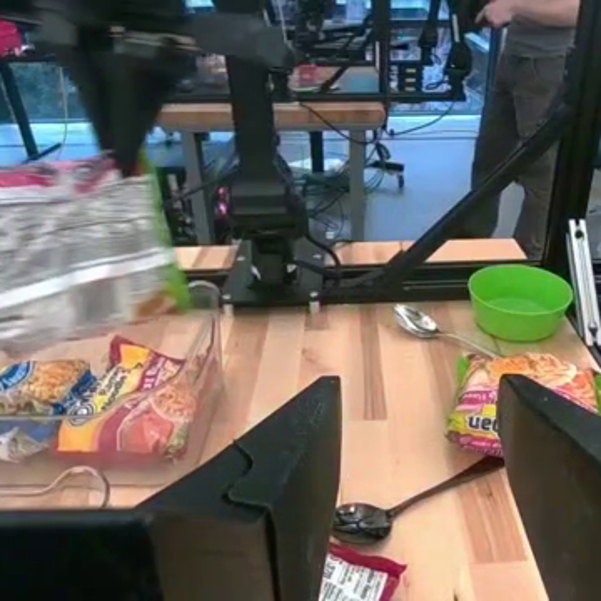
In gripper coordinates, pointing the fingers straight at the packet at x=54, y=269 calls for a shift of 178 millimeters left and 22 millimeters down.
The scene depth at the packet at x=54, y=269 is 277 millimeters.
